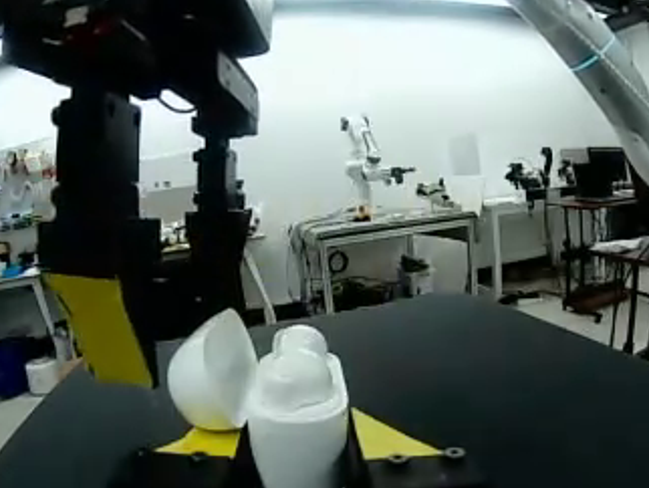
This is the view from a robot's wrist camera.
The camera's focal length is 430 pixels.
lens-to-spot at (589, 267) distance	10 ft
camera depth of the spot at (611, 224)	10 ft
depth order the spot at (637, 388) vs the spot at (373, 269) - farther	the spot at (373, 269)
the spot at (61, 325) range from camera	8 ft
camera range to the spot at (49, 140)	9 ft
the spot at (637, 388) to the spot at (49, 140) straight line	12 ft
